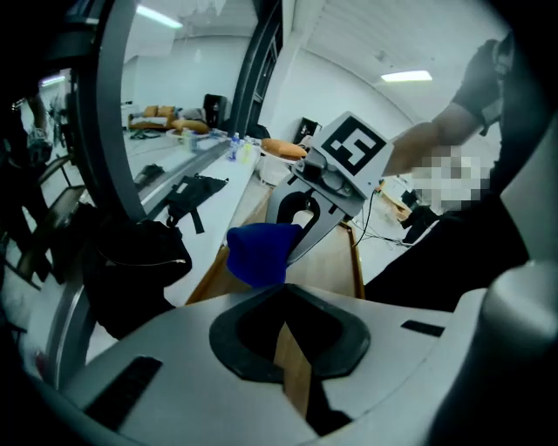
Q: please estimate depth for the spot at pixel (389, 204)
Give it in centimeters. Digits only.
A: 259.0
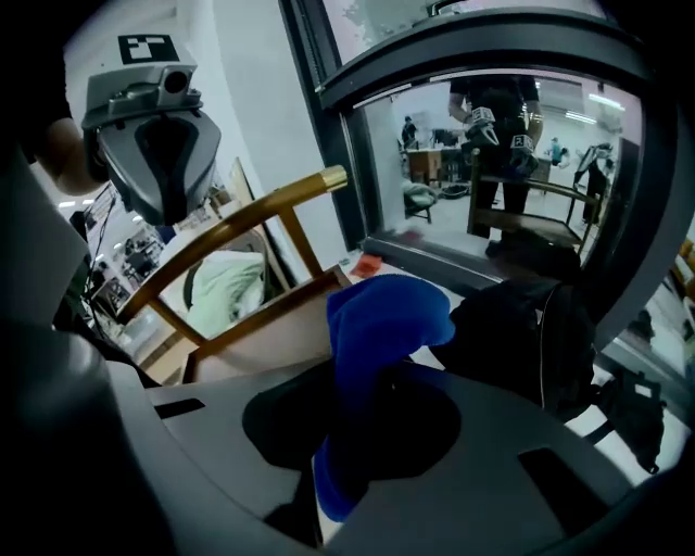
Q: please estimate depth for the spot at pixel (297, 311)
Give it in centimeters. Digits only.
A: 21.2
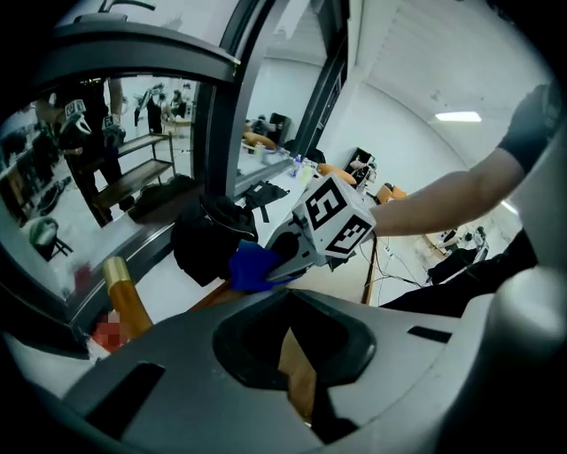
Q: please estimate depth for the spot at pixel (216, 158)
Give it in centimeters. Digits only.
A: 51.8
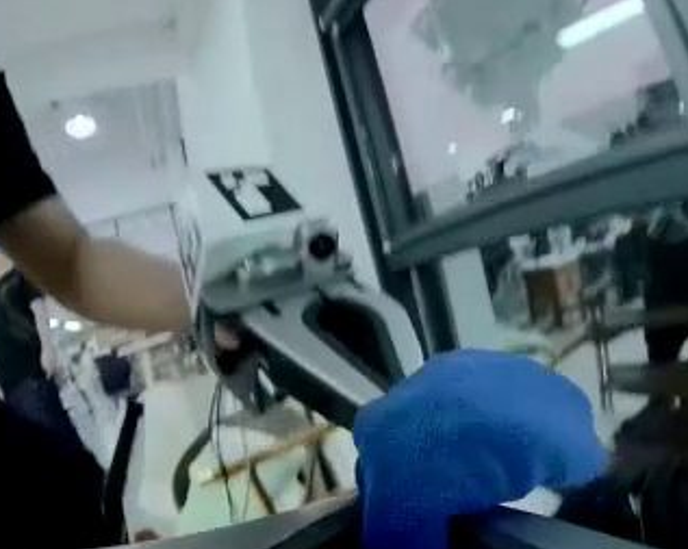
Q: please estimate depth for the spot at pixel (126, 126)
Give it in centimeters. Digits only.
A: 385.2
